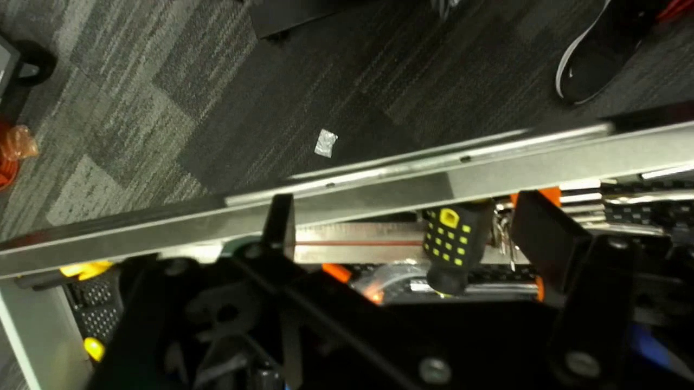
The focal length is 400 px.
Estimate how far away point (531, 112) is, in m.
0.951
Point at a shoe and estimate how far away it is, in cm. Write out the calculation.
Location: (601, 50)
Edge pixels: (586, 29), (626, 61)
Size in the image = √((626 - 586)² + (61 - 29)²) = 51 px
Real size ≈ 11.2 cm
Distance from the camera = focal length · real size / size in the image = 400 · 11.2 / 51 = 87.8 cm
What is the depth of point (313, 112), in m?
1.067
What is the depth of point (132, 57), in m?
1.160
